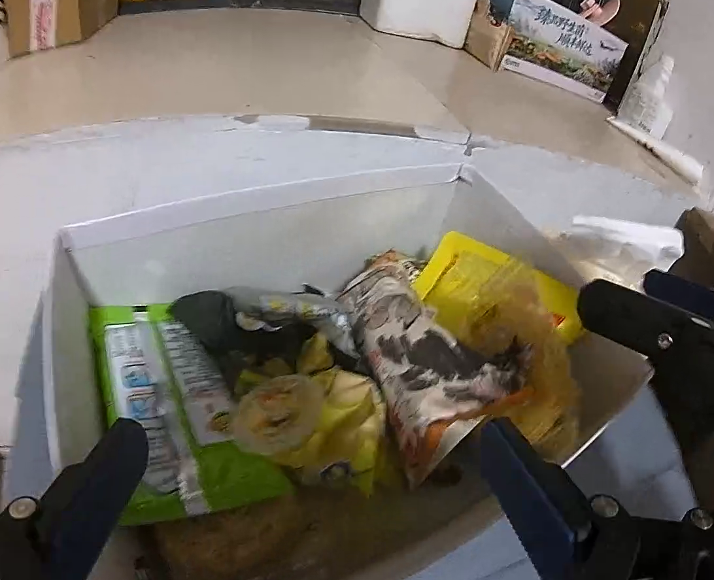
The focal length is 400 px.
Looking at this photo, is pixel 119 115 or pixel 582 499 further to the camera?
pixel 119 115

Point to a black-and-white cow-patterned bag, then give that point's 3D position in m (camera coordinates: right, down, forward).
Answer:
[428,362], at (0.034, 0.034, 0.187)

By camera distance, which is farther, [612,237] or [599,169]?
[599,169]

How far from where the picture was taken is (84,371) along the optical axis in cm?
16.7

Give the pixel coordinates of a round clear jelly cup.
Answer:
[272,419]

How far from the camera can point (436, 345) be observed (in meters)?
0.191

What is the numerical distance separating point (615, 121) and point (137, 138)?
71.4cm

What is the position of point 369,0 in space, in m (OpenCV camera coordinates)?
(0.035, -0.505, 0.570)

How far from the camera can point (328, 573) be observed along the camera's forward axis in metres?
0.168

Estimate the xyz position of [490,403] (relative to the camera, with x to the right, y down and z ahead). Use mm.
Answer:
(61, 50, 170)

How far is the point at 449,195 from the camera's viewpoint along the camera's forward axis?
1.016ft

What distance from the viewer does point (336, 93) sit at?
0.326 metres

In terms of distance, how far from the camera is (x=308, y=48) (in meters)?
0.422

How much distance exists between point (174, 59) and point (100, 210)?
19.5 cm

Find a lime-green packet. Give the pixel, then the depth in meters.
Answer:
[167,388], 0.185 meters

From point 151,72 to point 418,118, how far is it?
0.256m

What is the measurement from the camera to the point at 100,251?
0.631 ft

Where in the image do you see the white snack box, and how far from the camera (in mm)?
(258, 225), 238 mm

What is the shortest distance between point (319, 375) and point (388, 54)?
1.456 feet

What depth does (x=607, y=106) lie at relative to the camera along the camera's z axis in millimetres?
660

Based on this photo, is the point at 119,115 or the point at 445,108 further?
the point at 445,108
